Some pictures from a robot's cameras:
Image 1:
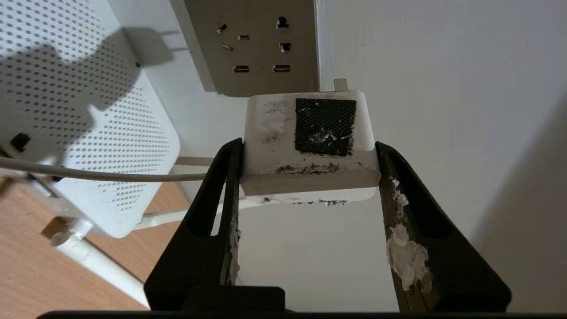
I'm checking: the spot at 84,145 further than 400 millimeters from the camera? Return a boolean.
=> False
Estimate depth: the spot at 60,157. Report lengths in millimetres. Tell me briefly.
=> 203 millimeters, roughly.
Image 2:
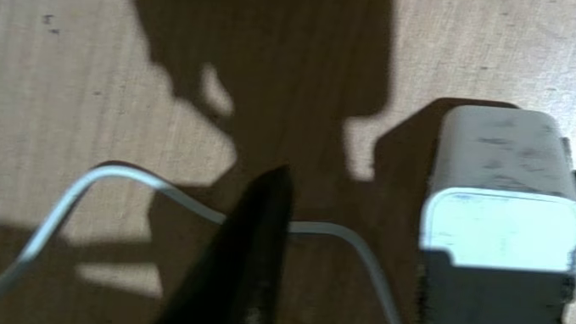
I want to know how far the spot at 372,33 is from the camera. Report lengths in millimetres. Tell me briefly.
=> 149 millimeters or so.
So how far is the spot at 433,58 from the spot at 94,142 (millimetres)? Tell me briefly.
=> Best guess: 105 millimeters.
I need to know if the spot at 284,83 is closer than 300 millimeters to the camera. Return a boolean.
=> True
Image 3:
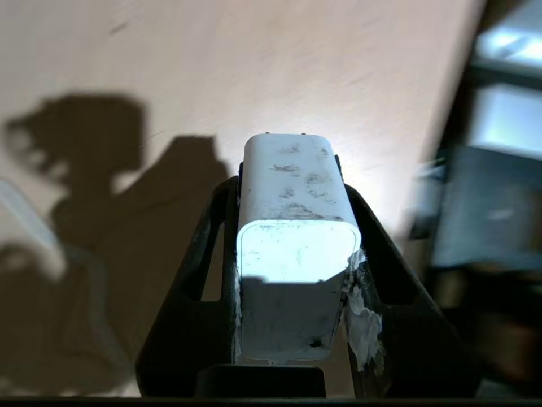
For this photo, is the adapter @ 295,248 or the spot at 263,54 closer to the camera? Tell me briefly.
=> The adapter @ 295,248 is closest.
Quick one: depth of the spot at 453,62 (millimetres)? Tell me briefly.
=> The camera is 261 millimeters from the spot at 453,62.
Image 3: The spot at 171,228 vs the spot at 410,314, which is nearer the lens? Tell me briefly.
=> The spot at 410,314, it seems.
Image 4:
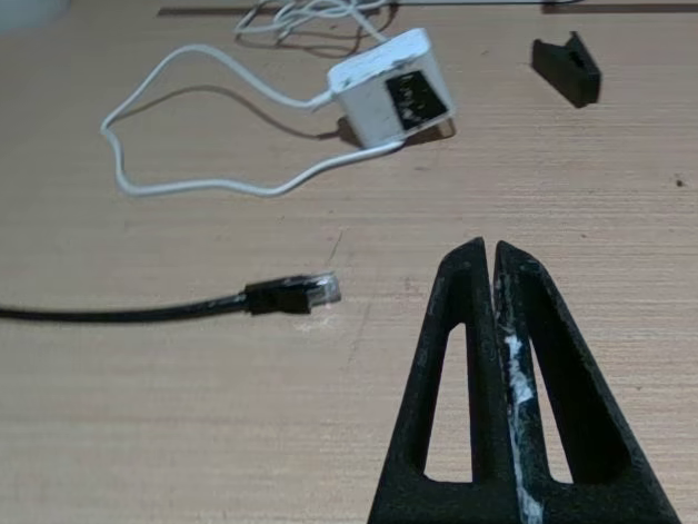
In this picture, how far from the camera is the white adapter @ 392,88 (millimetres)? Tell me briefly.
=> Depth: 402 millimeters.
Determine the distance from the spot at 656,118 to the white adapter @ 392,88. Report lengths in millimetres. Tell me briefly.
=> Somewhere around 162 millimeters.
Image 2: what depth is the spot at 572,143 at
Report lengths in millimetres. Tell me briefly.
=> Estimated at 134 millimeters.
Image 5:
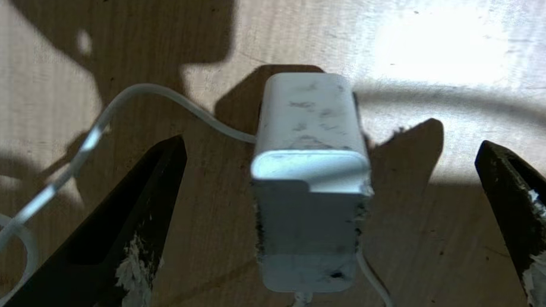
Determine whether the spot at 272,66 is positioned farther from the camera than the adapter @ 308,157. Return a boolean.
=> True
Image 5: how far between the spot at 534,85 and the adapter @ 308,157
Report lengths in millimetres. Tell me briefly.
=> Estimated: 107 millimeters.
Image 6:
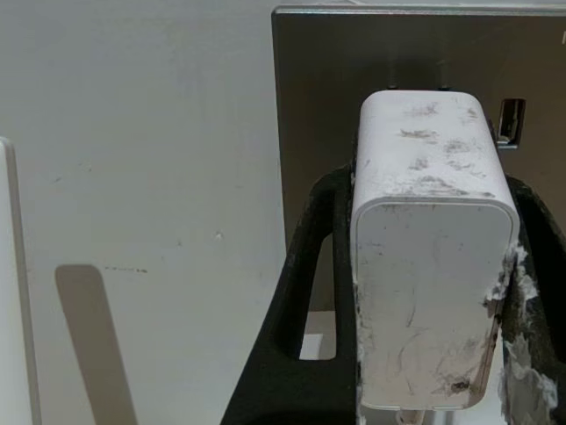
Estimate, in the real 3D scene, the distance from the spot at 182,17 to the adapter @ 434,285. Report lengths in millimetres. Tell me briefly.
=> Just about 91 millimeters.
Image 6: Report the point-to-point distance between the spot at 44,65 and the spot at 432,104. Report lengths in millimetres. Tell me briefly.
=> Close to 98 millimeters.
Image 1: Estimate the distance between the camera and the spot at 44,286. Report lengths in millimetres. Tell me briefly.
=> That's 217 millimeters.
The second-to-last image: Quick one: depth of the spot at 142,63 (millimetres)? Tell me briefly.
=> The camera is 148 millimeters from the spot at 142,63.
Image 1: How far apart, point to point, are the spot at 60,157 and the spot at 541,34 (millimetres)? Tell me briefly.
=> Around 354 millimeters, point to point.
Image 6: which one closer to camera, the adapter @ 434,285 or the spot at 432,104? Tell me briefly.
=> The adapter @ 434,285 is closer to the camera.
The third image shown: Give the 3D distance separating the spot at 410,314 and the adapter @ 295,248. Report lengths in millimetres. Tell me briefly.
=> It comes to 29 millimeters.
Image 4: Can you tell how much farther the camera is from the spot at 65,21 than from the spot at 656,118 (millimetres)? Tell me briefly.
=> The spot at 65,21 sits 148 millimeters further back.
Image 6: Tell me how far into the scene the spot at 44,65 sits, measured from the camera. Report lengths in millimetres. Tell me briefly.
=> It's 151 millimeters away.
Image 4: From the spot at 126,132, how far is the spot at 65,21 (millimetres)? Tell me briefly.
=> It's about 180 millimeters.
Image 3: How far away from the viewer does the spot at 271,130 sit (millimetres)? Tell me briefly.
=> About 248 millimeters.
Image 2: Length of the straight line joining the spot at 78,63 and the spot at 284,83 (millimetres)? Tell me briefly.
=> Best guess: 65 millimeters.
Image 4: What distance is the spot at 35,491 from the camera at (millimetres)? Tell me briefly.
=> 270 millimeters from the camera.
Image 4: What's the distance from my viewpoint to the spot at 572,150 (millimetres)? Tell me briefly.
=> Its depth is about 402 millimeters.
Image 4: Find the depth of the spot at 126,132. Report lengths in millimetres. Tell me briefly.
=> Roughly 445 millimeters.
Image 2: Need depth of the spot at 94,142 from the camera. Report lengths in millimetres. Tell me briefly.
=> I'd say 181 millimeters.
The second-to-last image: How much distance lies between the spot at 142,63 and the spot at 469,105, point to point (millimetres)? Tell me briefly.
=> Estimated: 123 millimeters.
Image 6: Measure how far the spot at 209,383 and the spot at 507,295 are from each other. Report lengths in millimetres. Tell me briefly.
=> The distance is about 138 millimeters.
